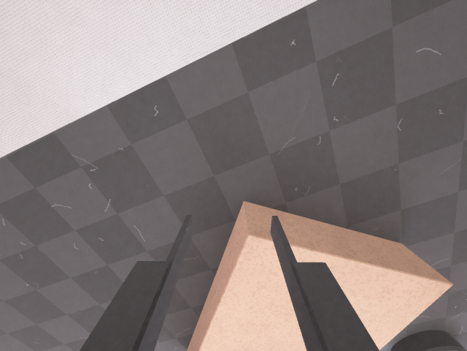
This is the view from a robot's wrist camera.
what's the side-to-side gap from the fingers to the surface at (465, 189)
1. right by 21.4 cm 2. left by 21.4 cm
1
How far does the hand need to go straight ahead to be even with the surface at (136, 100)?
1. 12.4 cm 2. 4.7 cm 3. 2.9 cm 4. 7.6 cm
2
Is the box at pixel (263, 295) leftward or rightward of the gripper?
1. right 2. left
1
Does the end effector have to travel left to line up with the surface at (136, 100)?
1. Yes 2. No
1
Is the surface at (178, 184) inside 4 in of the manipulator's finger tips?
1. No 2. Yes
2
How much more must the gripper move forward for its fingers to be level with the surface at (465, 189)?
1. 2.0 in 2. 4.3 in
1
